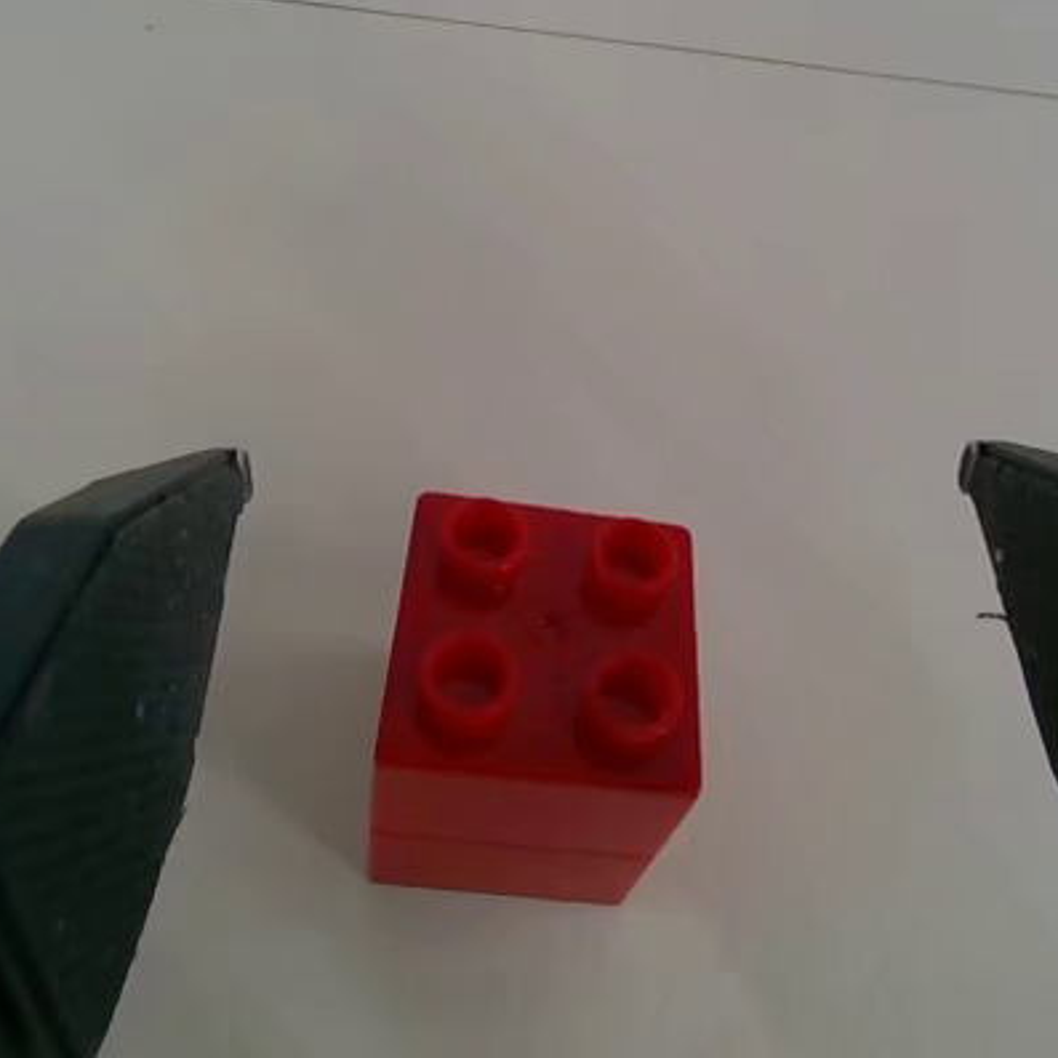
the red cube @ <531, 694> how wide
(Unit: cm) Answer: 3.2
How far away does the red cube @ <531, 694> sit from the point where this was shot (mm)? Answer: 109
